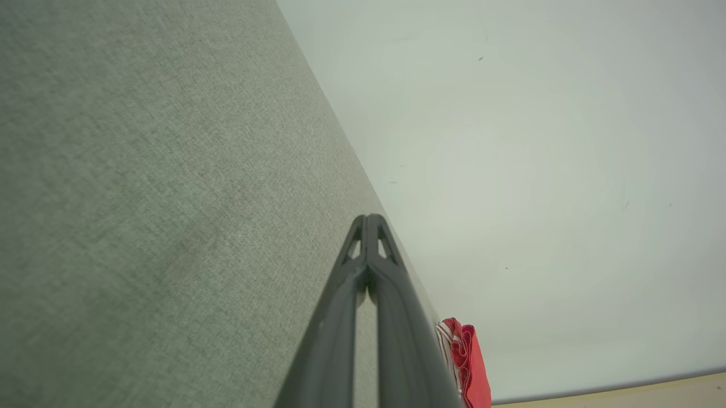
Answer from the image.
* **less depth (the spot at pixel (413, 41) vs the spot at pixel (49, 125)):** the spot at pixel (49, 125)
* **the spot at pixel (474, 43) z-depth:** 39 cm
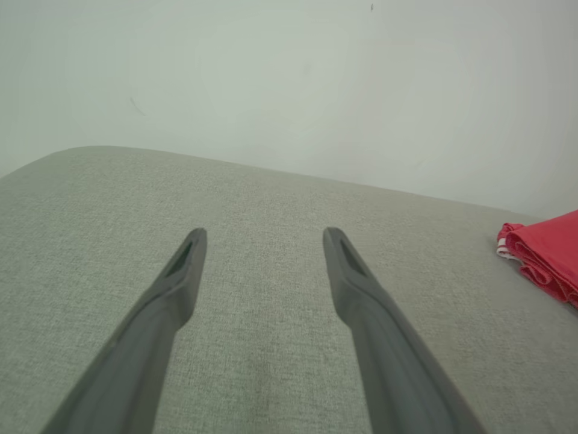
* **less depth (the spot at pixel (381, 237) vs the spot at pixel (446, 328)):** the spot at pixel (446, 328)
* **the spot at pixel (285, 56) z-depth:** 50 cm
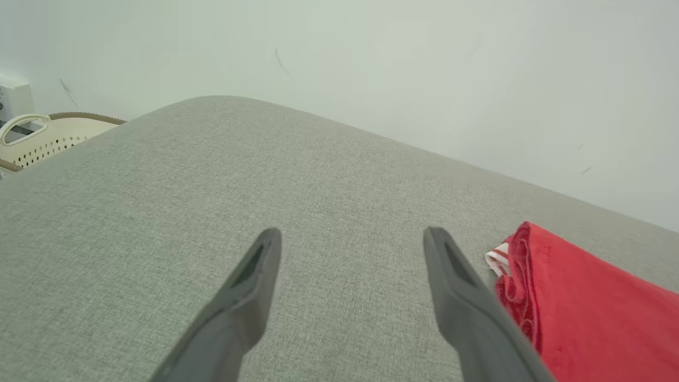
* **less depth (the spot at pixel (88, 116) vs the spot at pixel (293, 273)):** the spot at pixel (293, 273)
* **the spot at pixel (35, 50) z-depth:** 70 cm
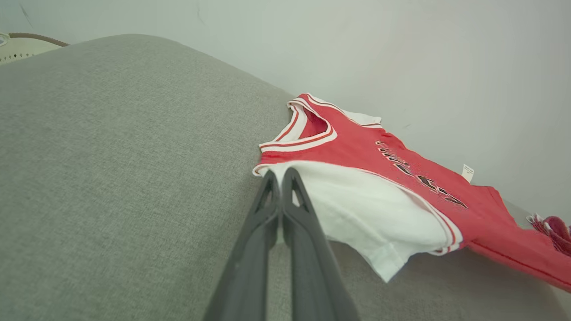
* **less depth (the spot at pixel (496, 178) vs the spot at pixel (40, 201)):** the spot at pixel (40, 201)
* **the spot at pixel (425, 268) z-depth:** 23 cm
